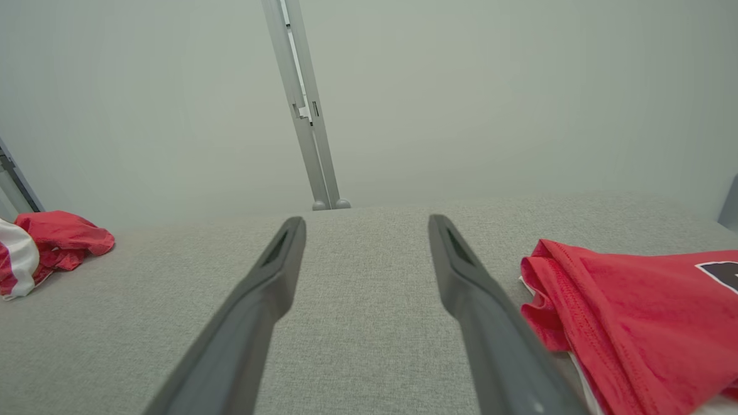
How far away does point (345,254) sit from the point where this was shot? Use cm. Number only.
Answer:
37.7
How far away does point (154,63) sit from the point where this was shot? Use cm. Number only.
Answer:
73.5
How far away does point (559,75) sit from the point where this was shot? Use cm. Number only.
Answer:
63.7
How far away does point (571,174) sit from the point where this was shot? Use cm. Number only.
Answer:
72.6
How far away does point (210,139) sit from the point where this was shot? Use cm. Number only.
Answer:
81.2
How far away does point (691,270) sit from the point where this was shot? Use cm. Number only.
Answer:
24.2
